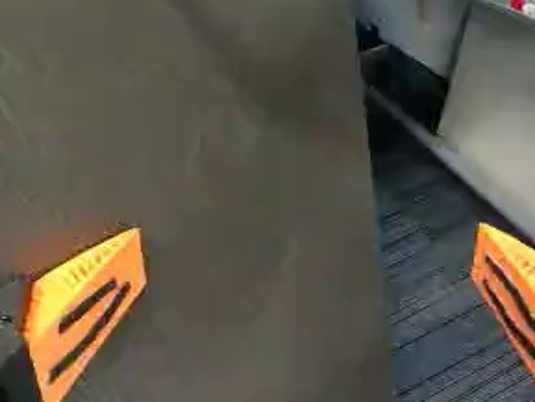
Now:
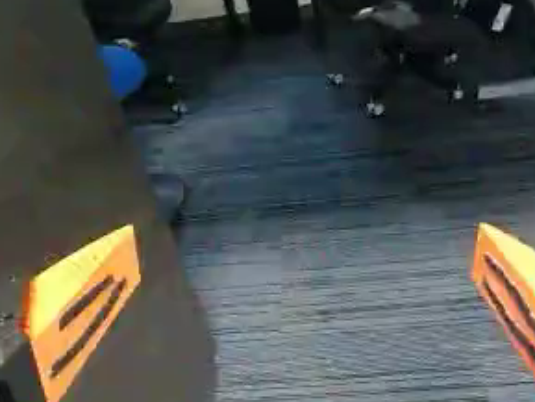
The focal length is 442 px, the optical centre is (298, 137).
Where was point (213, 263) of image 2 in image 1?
hidden
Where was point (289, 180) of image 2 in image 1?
hidden
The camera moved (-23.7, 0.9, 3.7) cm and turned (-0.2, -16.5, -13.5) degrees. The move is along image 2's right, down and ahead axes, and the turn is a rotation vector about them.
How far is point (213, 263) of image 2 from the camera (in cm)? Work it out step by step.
Match in image 1: hidden, so can't triangulate
Estimated depth ≈ 132.0 cm
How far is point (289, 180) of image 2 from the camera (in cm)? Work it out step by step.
Match in image 1: hidden, so can't triangulate
Estimated depth ≈ 159.5 cm
